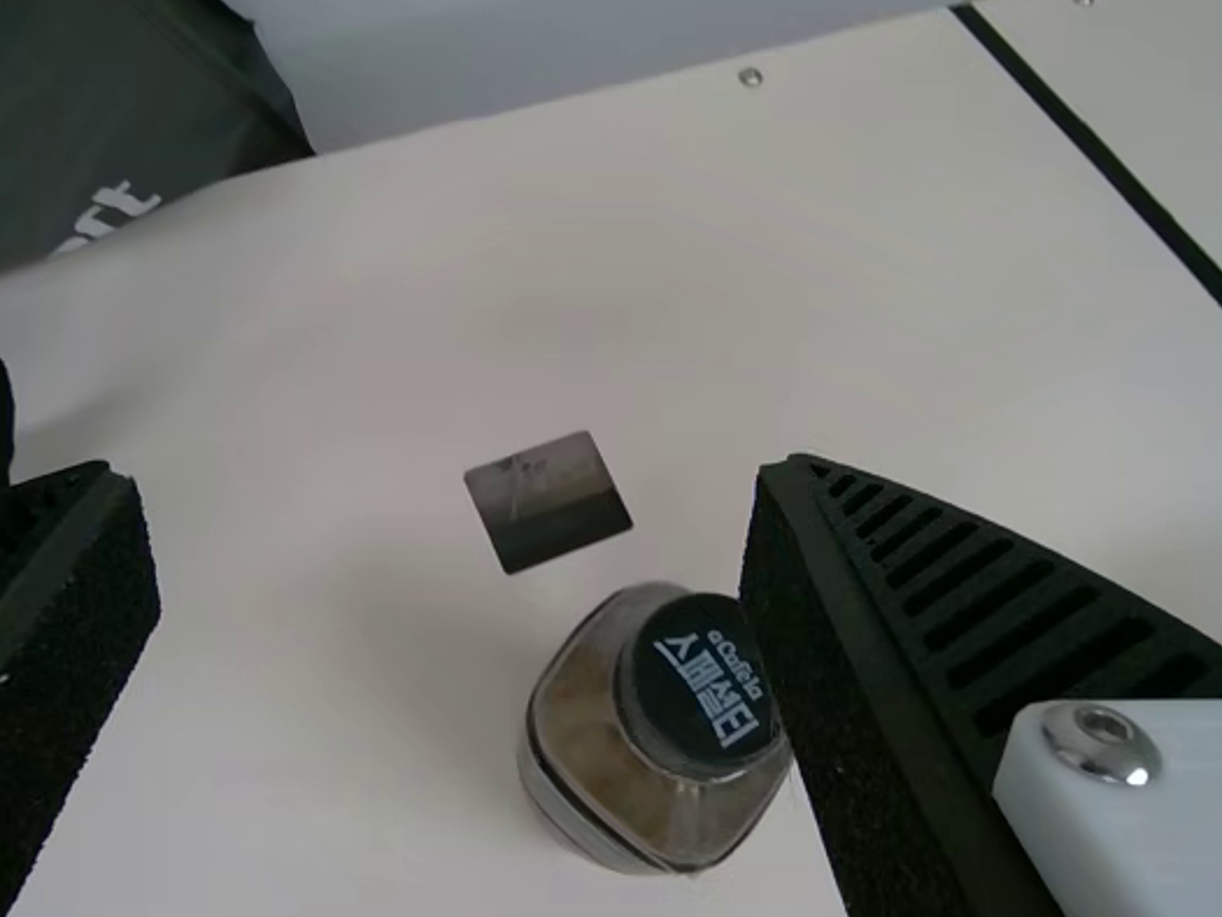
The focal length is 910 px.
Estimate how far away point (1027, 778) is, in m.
0.065
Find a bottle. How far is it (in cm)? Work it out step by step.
Location: (608, 734)
Edge pixels: (555, 657), (772, 801)
Size in the image = √((772 − 555)² + (801 − 657)²) = 260 px
Real size ≈ 6.4 cm
Depth = focal length × real size ÷ size in the image = 910 × 6.4 ÷ 260 = 22.4 cm
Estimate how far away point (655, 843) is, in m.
0.221
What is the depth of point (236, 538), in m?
0.382
